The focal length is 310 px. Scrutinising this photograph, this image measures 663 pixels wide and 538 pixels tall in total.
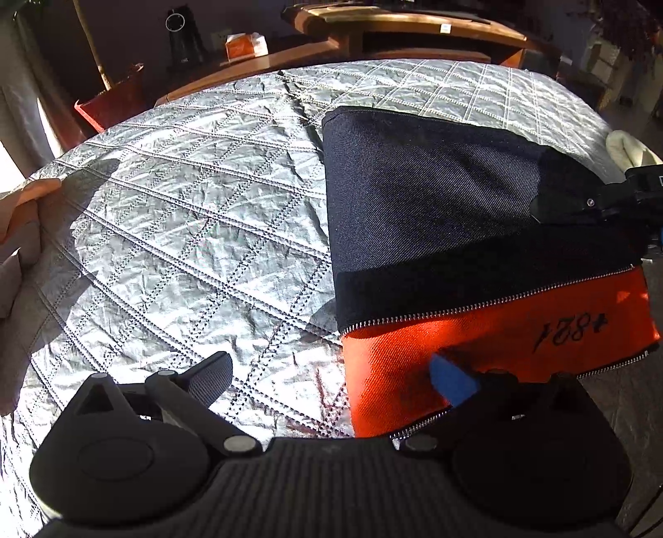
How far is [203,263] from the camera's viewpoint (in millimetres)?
210

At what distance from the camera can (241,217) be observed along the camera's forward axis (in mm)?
231

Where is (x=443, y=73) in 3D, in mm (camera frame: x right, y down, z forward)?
(174, -319, 373)

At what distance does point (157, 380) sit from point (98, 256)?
0.211 meters

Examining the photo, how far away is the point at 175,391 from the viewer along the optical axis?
80 mm

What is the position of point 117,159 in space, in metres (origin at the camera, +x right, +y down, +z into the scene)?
(-0.267, -0.152, 0.298)

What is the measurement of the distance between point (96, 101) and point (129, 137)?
0.555 meters

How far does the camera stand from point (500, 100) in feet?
1.132

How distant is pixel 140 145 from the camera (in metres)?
0.304

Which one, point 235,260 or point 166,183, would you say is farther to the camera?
point 166,183

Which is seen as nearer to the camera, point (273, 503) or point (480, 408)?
point (273, 503)

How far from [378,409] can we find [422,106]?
346 millimetres

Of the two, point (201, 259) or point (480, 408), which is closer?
point (480, 408)

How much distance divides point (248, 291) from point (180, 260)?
0.065 meters

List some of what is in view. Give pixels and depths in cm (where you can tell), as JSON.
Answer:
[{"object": "quilted bed", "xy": [187, 215], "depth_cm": 23.6}, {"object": "navy garment", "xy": [435, 207]}]

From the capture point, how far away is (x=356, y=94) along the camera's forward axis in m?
0.335

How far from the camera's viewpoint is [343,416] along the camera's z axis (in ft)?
0.509

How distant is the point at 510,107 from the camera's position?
335 millimetres
